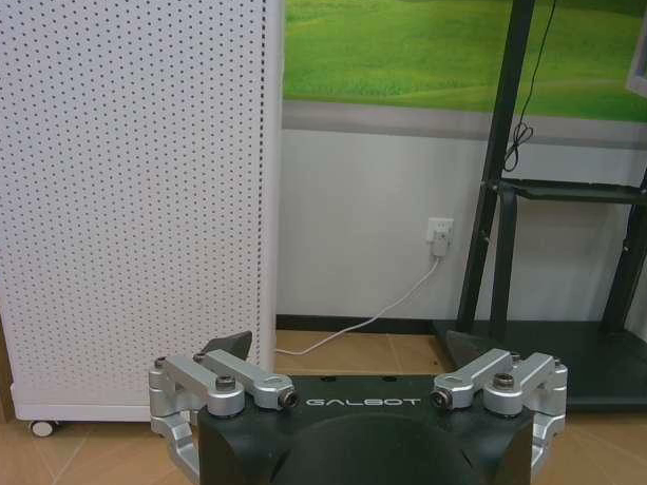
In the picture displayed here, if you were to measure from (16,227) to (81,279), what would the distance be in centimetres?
15.1

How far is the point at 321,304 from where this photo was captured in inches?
57.12

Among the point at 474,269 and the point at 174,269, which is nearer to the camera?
the point at 174,269

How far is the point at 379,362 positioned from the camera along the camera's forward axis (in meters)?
1.32

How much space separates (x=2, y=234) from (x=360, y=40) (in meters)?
1.00

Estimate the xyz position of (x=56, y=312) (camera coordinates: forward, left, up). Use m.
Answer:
(0.851, 0.547, -0.144)

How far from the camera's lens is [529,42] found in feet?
3.95

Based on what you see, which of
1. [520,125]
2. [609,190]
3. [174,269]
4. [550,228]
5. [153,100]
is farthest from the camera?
[550,228]

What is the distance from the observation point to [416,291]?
1.45 m

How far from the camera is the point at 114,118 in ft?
2.44

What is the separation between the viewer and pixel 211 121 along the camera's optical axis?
2.467 ft

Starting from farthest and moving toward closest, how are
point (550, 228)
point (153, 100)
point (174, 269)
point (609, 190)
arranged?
point (550, 228)
point (609, 190)
point (174, 269)
point (153, 100)

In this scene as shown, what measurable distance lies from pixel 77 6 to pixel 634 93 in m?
1.49

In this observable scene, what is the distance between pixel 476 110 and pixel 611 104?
1.402 ft

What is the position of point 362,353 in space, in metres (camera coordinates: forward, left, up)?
(1.353, -0.128, -0.364)

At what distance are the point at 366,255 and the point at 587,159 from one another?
0.78 m

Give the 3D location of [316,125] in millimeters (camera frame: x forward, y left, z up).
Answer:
(1262, 22, 354)

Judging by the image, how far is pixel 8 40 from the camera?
69.7 cm

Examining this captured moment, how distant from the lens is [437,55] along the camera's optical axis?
1.21 meters

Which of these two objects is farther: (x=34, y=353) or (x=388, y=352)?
(x=388, y=352)

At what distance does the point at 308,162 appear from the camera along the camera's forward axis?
1.30 metres

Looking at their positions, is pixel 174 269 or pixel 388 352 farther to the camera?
pixel 388 352

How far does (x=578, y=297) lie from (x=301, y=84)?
121.5cm
